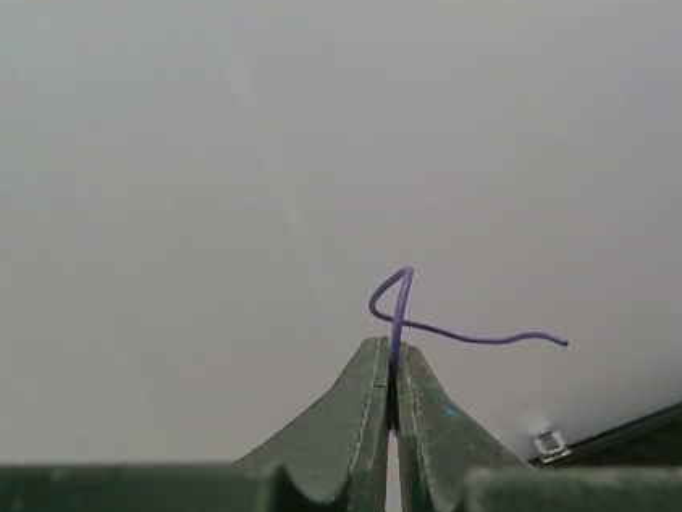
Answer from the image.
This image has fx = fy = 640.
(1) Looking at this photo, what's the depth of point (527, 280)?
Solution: approximately 58.2 centimetres
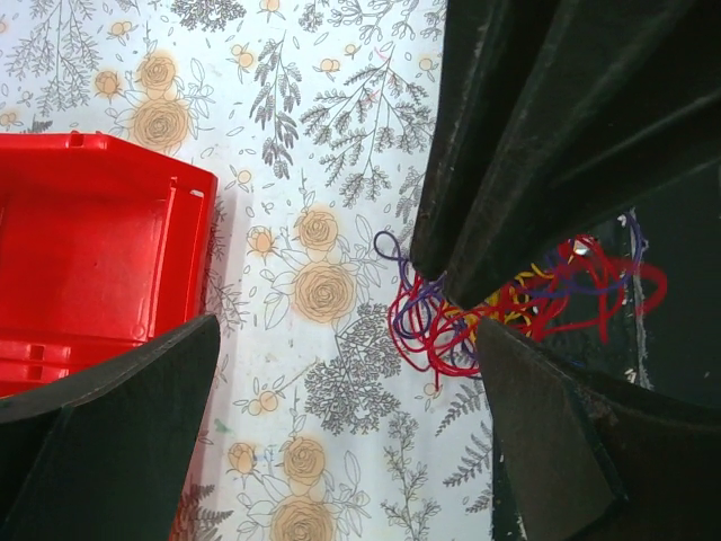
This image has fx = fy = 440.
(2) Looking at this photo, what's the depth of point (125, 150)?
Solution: approximately 24.0 centimetres
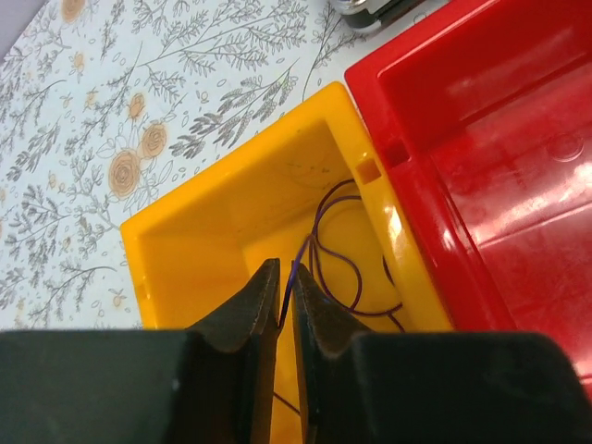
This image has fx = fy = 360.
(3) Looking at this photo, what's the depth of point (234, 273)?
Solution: approximately 20.7 centimetres
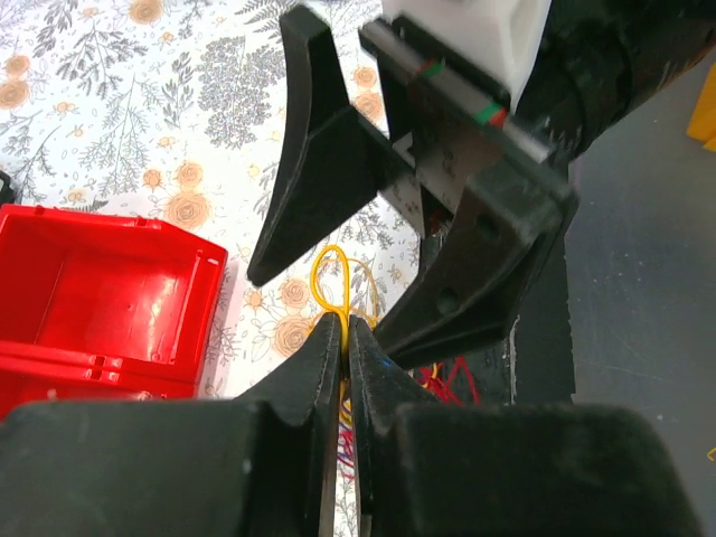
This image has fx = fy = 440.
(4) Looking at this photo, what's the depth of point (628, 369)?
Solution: approximately 38.7 centimetres
